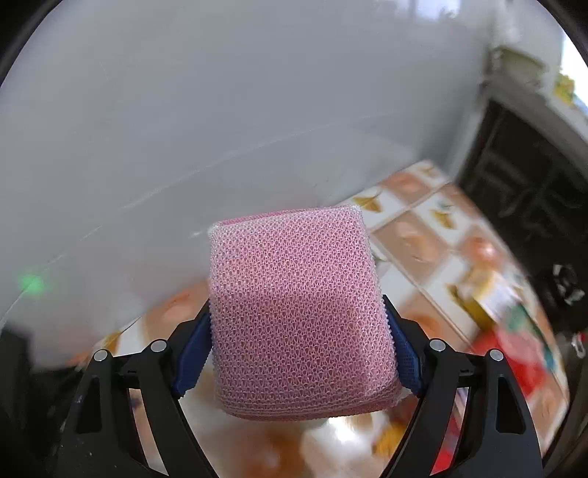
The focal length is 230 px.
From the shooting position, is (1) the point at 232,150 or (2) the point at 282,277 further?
(1) the point at 232,150

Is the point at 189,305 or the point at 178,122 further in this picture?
the point at 189,305

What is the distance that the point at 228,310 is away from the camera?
9.0 centimetres

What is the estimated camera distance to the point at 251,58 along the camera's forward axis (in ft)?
0.457

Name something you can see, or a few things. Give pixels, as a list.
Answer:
- dark doorway (521, 191)
- pink mesh sponge (297, 316)

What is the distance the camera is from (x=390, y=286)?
235 mm

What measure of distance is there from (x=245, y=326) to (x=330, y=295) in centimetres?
3.8

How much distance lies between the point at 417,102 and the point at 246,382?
1.561 ft

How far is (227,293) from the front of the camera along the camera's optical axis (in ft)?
0.308

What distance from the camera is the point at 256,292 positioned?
0.094m

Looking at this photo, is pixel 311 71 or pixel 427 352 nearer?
pixel 427 352

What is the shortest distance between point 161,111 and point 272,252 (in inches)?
5.60

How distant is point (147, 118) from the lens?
0.124 m

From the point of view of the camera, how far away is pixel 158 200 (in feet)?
0.583

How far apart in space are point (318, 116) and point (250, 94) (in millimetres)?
93

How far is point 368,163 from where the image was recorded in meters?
0.365

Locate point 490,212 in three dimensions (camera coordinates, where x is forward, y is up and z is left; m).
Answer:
(0.996, 0.174, -1.137)

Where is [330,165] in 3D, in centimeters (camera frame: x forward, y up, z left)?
(30.6, 10.7, -4.3)
